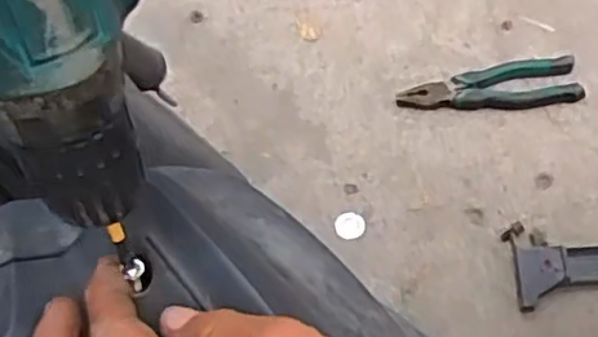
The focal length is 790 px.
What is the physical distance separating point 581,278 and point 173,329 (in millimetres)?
480

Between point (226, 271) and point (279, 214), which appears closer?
point (226, 271)

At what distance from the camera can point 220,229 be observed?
0.380m

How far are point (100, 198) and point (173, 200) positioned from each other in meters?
0.092

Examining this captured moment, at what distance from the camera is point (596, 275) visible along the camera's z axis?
2.283 feet

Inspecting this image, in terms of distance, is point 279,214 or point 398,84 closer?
point 279,214

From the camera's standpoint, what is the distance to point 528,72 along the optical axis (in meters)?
0.826

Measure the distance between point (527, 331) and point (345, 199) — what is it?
21.7 centimetres

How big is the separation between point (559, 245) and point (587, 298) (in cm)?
5.7

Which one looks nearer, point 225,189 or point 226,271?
point 226,271

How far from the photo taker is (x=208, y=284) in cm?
35.8

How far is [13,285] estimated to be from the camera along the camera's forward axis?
344 mm

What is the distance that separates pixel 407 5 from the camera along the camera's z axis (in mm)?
891

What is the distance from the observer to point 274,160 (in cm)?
81.9

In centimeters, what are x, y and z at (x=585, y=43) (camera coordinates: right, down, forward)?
(31.7, -13.9, 84.4)

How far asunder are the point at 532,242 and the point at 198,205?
0.447 m

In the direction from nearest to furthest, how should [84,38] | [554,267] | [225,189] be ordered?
1. [84,38]
2. [225,189]
3. [554,267]

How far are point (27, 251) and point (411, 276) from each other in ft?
1.474

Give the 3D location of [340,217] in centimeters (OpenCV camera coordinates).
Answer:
(4.1, 4.8, 77.2)

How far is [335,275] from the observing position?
0.415 meters

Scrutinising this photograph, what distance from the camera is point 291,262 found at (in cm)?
39.7

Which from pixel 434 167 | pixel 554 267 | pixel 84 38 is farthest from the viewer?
pixel 434 167

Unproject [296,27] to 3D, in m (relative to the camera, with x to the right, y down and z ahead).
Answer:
(-0.002, -0.158, 0.888)
